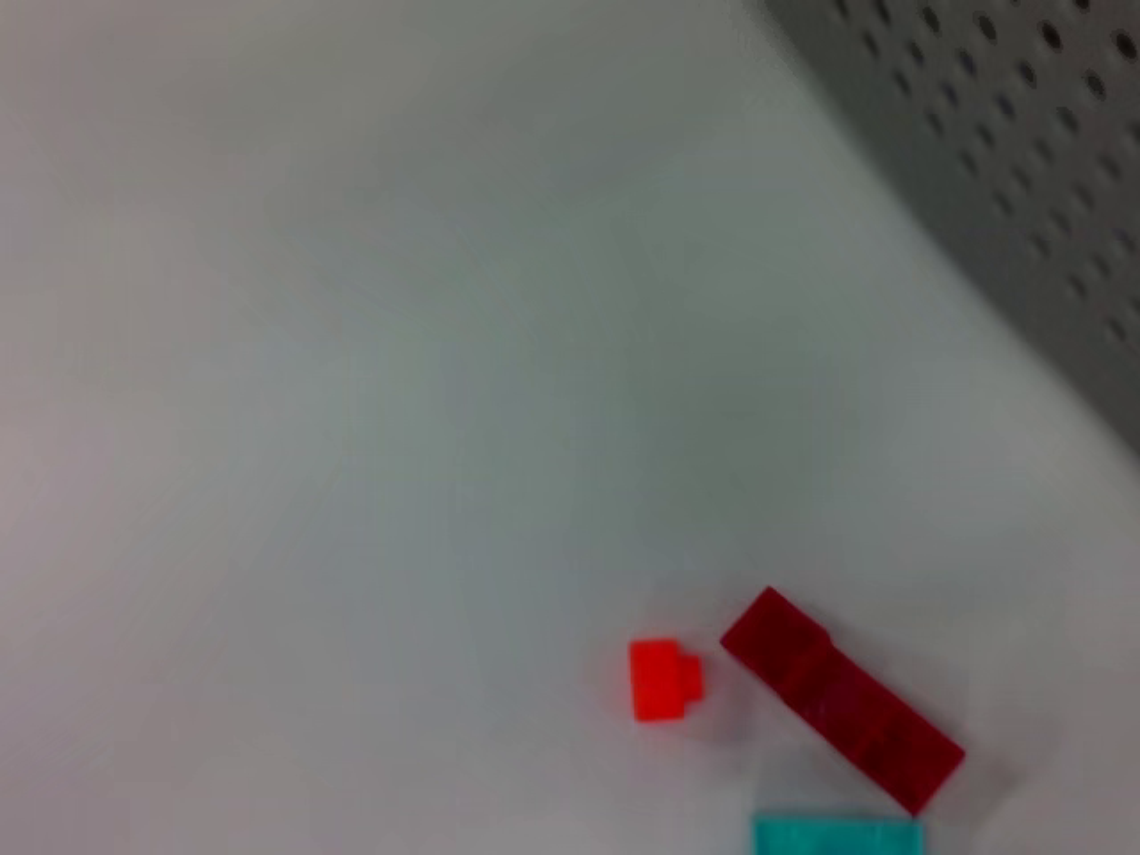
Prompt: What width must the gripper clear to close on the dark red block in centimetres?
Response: 1.6 cm

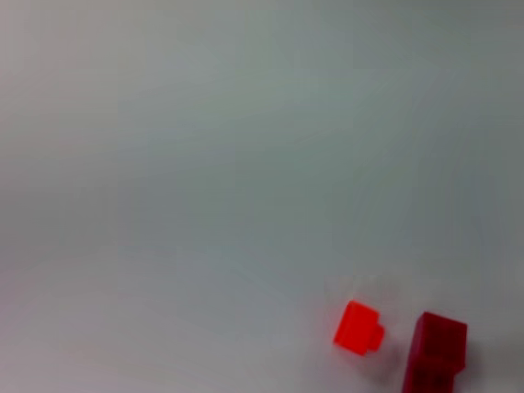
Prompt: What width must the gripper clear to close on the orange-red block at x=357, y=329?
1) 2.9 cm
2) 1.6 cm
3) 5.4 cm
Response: 2)

